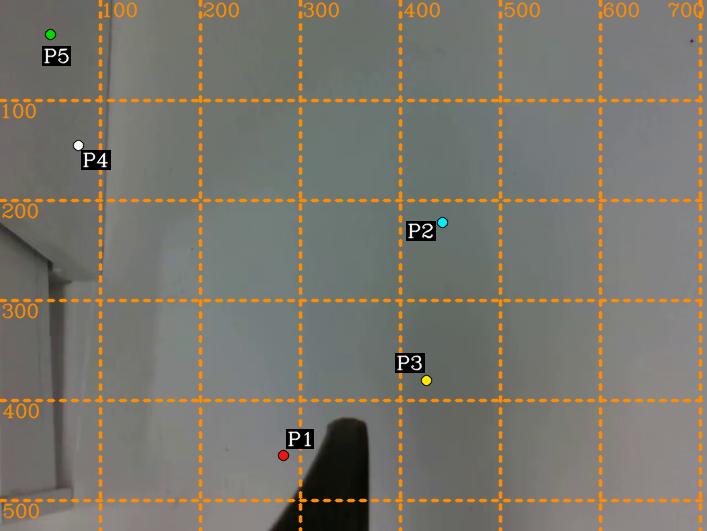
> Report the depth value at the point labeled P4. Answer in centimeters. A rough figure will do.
43
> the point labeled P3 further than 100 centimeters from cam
no
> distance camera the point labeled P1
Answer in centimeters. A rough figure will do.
40
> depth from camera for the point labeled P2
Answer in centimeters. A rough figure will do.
45
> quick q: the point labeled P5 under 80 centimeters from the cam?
yes
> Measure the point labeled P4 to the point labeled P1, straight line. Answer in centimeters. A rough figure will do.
24
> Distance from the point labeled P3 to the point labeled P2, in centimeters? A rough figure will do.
11
